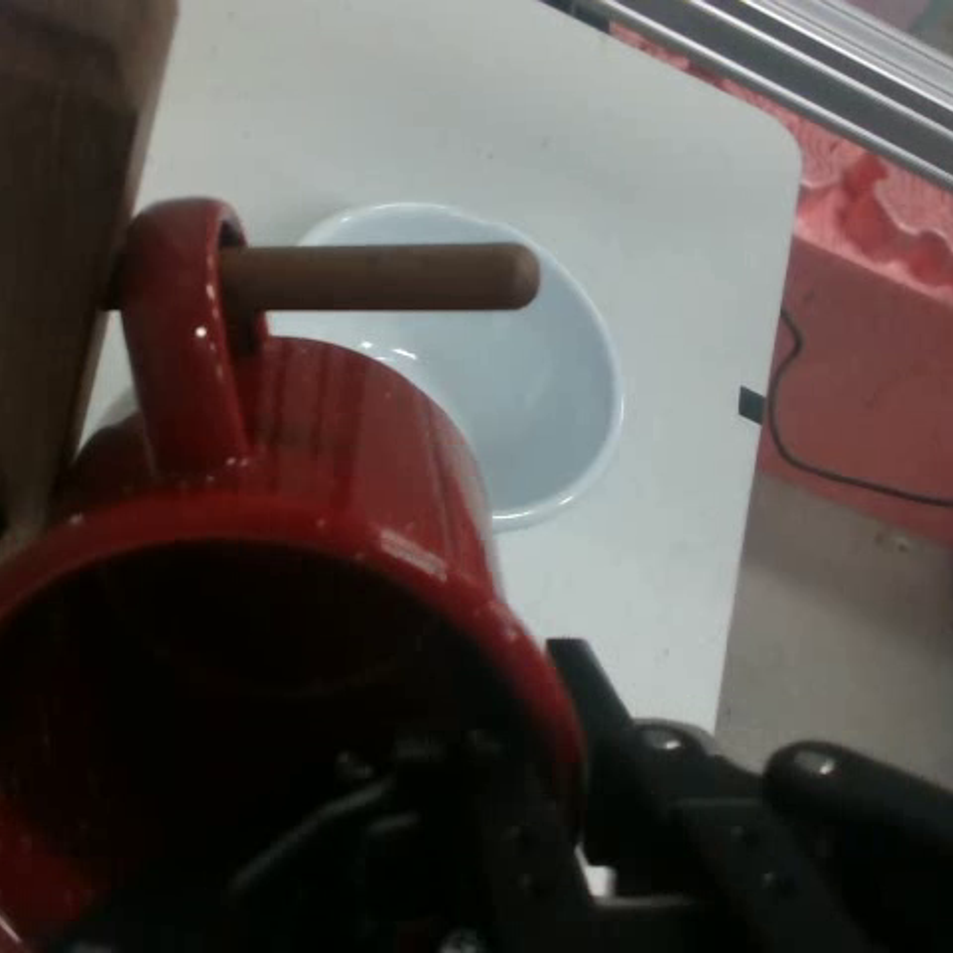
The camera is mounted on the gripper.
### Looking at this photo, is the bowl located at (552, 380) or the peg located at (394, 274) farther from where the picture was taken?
The bowl.

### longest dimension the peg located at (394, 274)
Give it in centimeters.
4.3 cm.

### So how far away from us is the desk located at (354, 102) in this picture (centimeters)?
57.6 cm.

